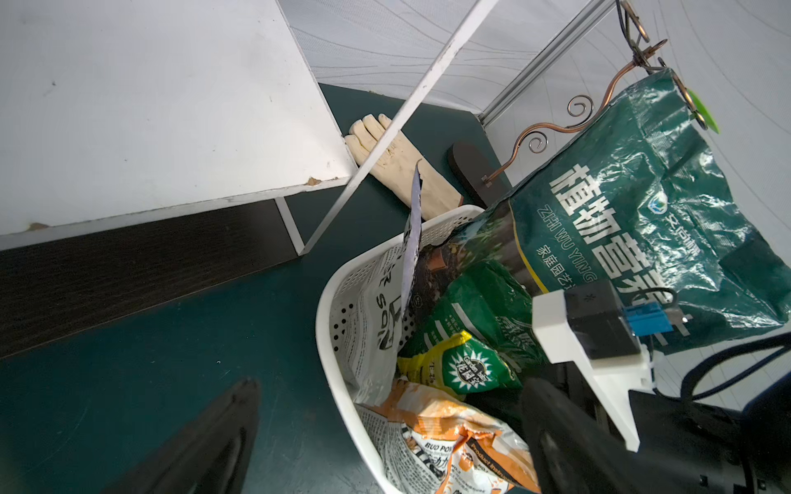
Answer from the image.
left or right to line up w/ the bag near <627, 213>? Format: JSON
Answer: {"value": "right"}
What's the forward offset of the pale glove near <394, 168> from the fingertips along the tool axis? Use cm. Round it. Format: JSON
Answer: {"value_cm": 41}
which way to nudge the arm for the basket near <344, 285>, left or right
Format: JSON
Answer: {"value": "left"}
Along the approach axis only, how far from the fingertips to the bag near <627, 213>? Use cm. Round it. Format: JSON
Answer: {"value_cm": 15}
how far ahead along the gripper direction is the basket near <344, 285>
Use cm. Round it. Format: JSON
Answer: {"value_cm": 18}
